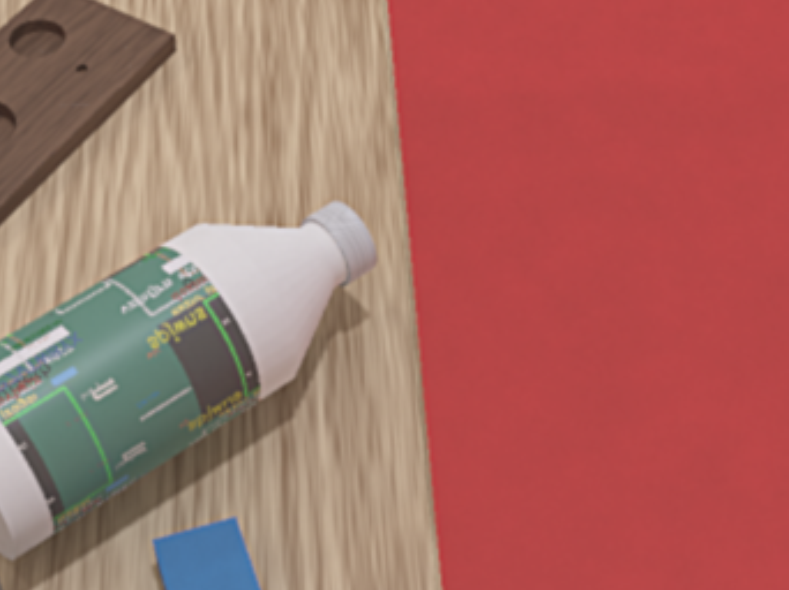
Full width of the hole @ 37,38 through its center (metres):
0.025
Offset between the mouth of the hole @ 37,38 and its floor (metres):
0.007
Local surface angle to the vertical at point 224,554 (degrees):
90
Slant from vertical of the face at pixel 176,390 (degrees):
31
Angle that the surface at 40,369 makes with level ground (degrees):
5
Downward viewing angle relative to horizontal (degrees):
50
